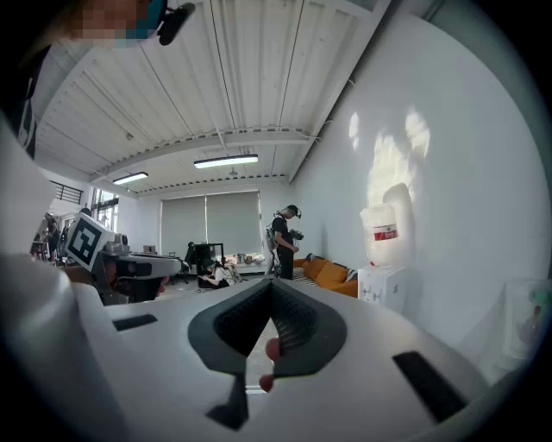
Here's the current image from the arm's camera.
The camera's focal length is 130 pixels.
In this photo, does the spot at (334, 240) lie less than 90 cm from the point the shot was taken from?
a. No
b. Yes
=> a
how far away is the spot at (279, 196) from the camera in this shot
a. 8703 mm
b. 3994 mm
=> b
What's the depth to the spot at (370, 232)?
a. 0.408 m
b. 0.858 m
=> b
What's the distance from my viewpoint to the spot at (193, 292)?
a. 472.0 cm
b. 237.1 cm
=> b
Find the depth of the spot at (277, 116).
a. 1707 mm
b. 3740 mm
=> a
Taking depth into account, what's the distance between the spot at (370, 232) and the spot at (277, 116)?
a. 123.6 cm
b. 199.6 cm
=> b
